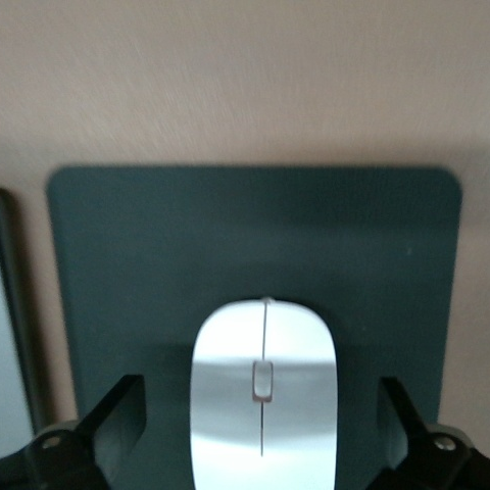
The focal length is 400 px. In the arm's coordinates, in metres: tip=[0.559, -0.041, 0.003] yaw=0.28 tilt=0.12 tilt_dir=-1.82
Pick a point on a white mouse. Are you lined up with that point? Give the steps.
White mouse: pixel (264, 393)
Where the gripper would land: (261, 399)
Offset right in the image ~ 0.003 m
Offset up in the image ~ 0.007 m
Image right, in the arm's axes = (cos(yaw), sin(yaw)) = (cos(0.28), sin(0.28)) = (0.961, 0.276)
Image up, in the arm's axes = (-sin(yaw), cos(yaw)) = (-0.276, 0.961)
Move = offset right * image right + offset up * image up = 0.003 * (0.961, 0.276) + 0.007 * (-0.276, 0.961) = (0.001, 0.008) m
New position = tip + move = (0.559, -0.041) + (0.001, 0.008) = (0.560, -0.033) m
Distance to move = sqrt(0.001**2 + 0.008**2) = 0.008 m
Lined up (within 0.02 m)? 0.008 < 0.02, so yes
